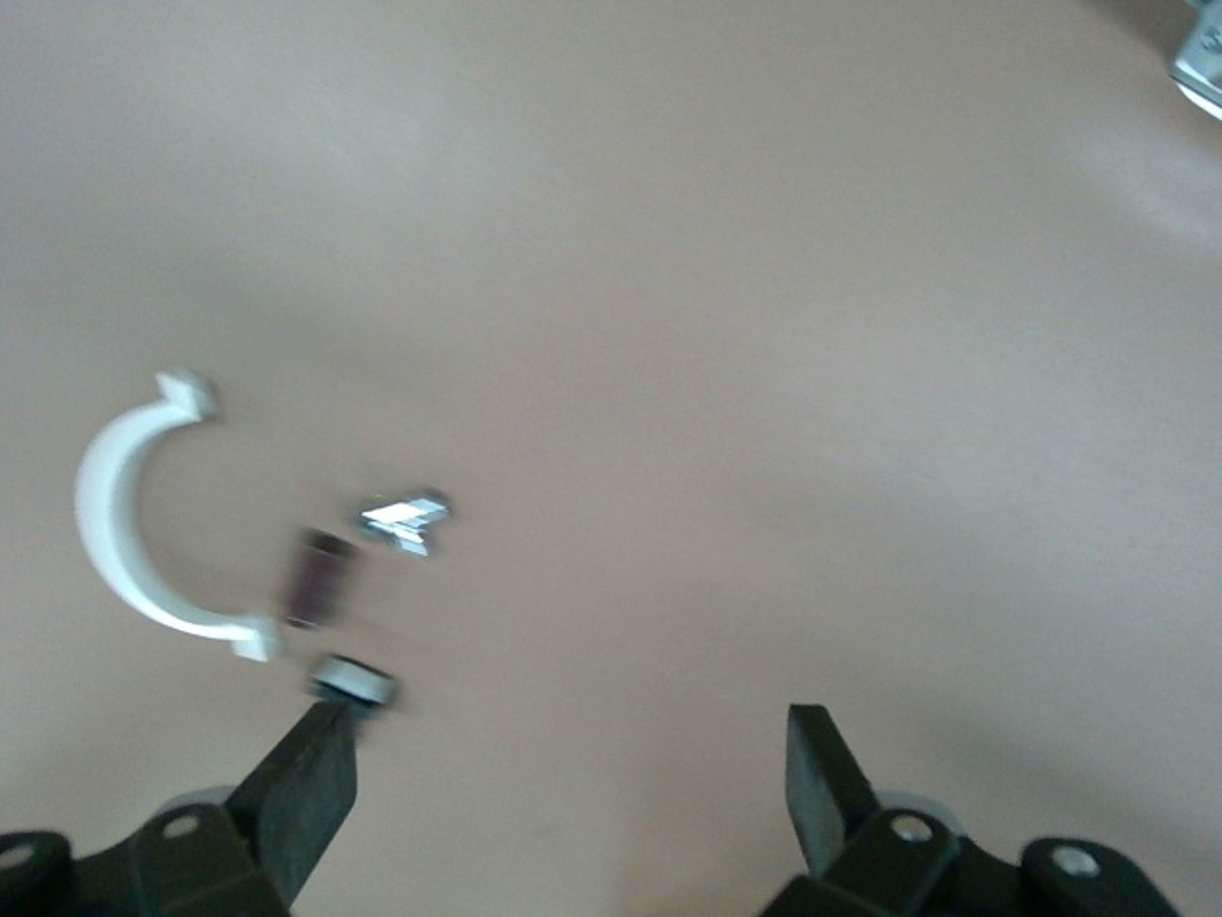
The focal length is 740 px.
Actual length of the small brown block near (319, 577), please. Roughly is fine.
I make the small brown block near (319, 577) about 7 centimeters.
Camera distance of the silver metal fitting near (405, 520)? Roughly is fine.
I'd estimate 49 centimeters.
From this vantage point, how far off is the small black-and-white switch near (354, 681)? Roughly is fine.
Depth: 52 centimeters.
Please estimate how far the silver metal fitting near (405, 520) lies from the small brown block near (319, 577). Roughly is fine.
Looks like 7 centimeters.
